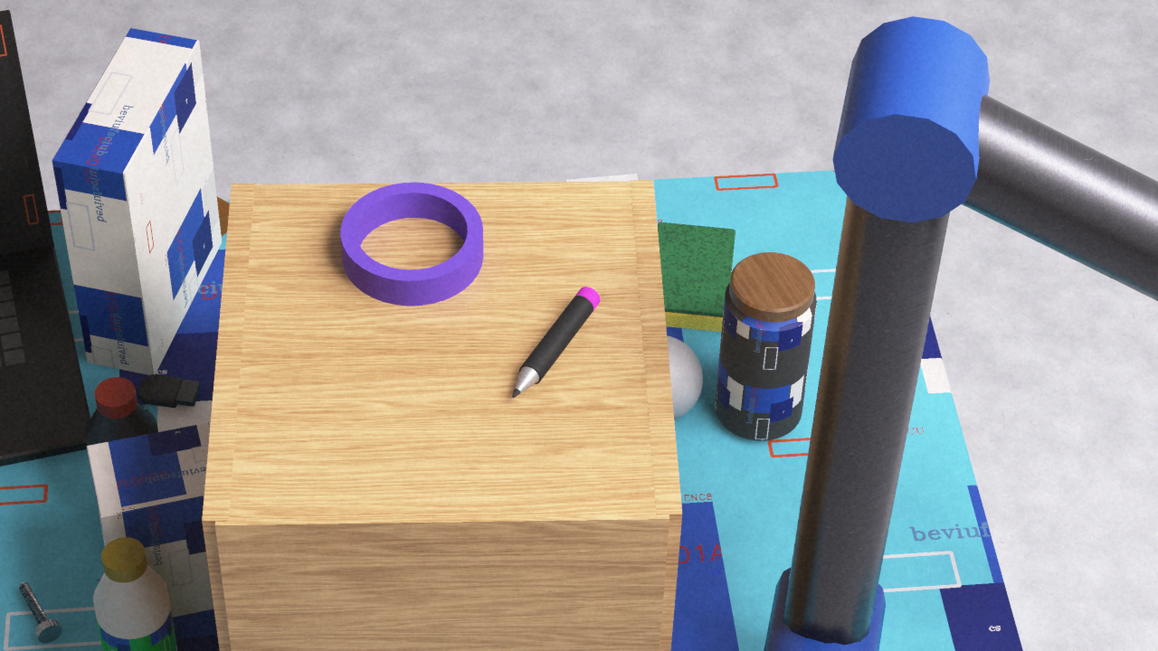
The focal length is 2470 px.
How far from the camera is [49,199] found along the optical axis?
10.012 feet

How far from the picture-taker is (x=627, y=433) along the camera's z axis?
1597 mm

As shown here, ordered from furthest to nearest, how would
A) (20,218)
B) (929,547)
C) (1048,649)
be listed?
1. (1048,649)
2. (20,218)
3. (929,547)

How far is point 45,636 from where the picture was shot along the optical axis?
184.0 centimetres

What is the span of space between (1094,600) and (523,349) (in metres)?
1.203

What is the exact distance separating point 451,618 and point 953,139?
1.617 ft

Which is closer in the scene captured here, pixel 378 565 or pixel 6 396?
pixel 378 565

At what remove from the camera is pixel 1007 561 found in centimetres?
269.0

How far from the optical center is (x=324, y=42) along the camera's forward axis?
128.83 inches

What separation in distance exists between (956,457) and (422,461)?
58.3cm

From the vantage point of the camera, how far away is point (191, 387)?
6.613 feet

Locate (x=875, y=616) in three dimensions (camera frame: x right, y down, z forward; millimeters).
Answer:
(208, 204, 1736)

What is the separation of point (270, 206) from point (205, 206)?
0.361m

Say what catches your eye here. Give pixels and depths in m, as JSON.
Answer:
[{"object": "sponge", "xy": [695, 274], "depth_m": 2.099}, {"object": "box", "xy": [139, 200], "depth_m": 1.918}]

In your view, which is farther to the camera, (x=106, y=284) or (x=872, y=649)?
(x=106, y=284)

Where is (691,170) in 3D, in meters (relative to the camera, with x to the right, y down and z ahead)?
(0.142, -0.196, 3.116)

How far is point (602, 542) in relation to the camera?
1.563 meters

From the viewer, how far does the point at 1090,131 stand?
3.185 meters
